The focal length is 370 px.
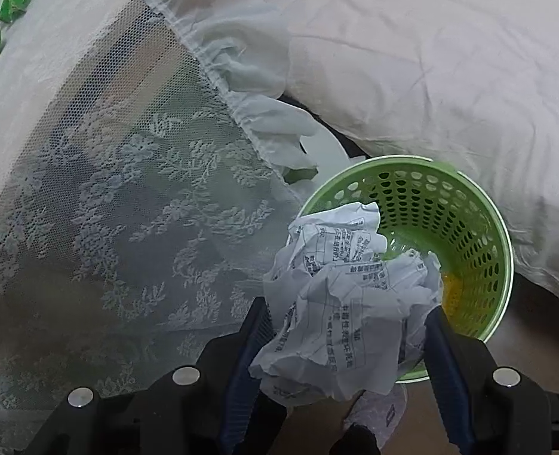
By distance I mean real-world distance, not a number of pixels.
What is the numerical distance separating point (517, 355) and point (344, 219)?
0.91 meters

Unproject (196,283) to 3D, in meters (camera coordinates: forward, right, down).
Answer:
(0.492, -0.115, 0.076)

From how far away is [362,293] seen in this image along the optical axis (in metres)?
0.09

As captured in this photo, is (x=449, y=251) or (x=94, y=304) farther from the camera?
(x=449, y=251)

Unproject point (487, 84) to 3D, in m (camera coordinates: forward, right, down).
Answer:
(0.427, 0.285, -0.202)

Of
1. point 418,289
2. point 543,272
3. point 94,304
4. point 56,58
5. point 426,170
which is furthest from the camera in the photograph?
point 543,272

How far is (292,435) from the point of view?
35.59 inches

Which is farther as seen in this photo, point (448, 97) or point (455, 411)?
point (448, 97)

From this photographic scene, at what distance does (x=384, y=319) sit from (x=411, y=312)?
0.01 m

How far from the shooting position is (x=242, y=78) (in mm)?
318

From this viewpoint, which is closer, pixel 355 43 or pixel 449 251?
pixel 355 43

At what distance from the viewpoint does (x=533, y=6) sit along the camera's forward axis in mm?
426

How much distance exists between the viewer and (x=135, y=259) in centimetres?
38.8

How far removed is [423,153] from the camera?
1.553ft

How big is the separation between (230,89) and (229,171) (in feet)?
0.32

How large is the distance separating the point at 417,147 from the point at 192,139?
0.31 meters

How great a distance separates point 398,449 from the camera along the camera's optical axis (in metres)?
0.80

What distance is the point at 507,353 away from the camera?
0.76m

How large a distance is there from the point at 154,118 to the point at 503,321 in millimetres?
893

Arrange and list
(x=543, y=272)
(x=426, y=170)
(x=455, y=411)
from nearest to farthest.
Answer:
(x=455, y=411)
(x=426, y=170)
(x=543, y=272)

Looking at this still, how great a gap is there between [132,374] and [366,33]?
2.055ft

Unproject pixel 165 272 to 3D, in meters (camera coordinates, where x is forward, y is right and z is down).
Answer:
(0.437, -0.141, 0.055)

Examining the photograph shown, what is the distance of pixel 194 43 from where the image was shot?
276 mm
